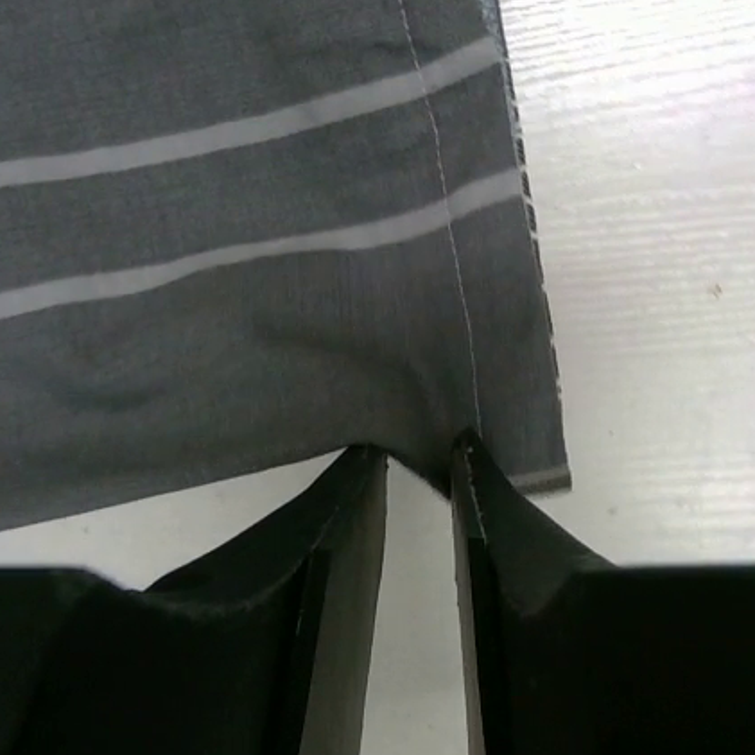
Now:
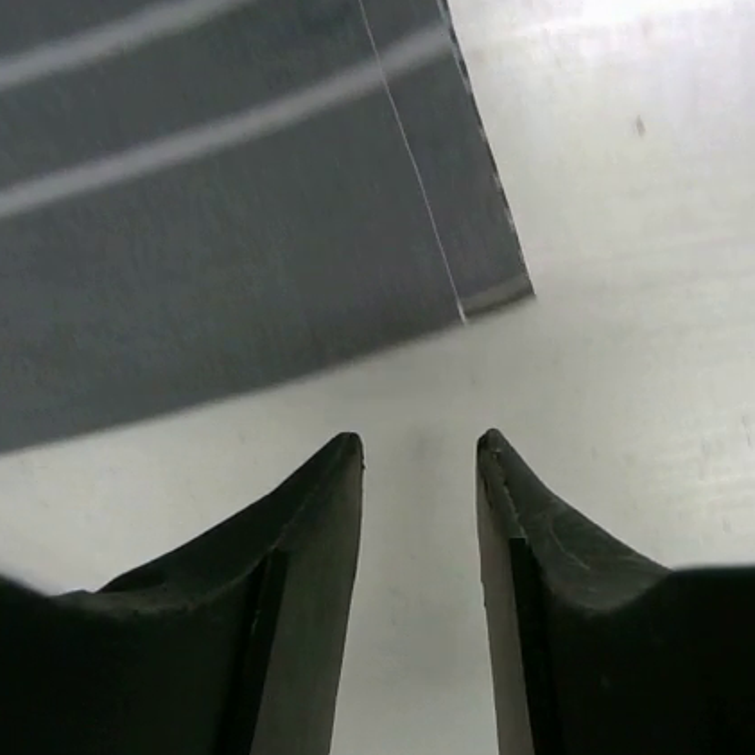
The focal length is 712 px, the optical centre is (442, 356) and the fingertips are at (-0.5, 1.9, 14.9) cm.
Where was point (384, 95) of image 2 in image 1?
[447, 237]
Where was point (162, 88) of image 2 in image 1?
[223, 203]
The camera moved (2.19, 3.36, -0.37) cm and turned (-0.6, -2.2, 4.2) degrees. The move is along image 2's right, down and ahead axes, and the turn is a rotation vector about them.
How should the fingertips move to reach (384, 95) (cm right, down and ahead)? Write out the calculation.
Match in image 1: (447, 237)
Lens distortion: small
Corrected for the turn = (447, 237) rotated by (0.6, 2.2, -4.2) degrees = (465, 228)
Disparity in y = 228 - 95 = 133 px
Pixels from centre = 228 - 356 = -128 px
Depth = (focal length × move down - pixels from centre × move ahead) / disparity = (712 × 3.36 - (-128) × (-0.37)) / 133 = (2392.32 - 47.36) / 133 = 2344.96 / 133 = 17.6 cm
Right of the camera = (x - centre x) × depth / focal length = (384 - 442) × 17.6 / 712 = -1.4 cm
Down from the camera = (y - centre y) × depth / focal length = (95 - 356) × 17.6 / 712 = -6.5 cm
From the fingertips = (right, down, depth) - fingertips = (-1.4, -6.5, 17.6) - (-0.5, 1.9, 14.9) = (-0.9, -8.4, 2.7) cm
Would the fingertips close on that exact spot? no
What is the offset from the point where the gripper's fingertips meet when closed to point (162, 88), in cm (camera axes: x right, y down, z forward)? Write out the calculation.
Match in image 1: (223, 203)
Lens distortion: small
Corrected for the turn = (223, 203) rotated by (0.6, 2.2, -4.2) degrees = (241, 212)
Disparity in y = 212 - 88 = 124 px
Pixels from centre = 212 - 356 = -144 px
Depth = (focal length × move down - pixels from centre × move ahead) / disparity = (712 × 3.36 - (-144) × (-0.37)) / 124 = (2392.32 - 53.28) / 124 = 2339.04 / 124 = 18.9 cm
Right of the camera = (x - centre x) × depth / focal length = (162 - 442) × 18.9 / 712 = -7.4 cm
Down from the camera = (y - centre y) × depth / focal length = (88 - 356) × 18.9 / 712 = -7.1 cm
From the fingertips = (right, down, depth) - fingertips = (-7.4, -7.1, 18.9) - (-0.5, 1.9, 14.9) = (-6.9, -9.0, 4.0) cm
Would the fingertips close on that exact spot? no
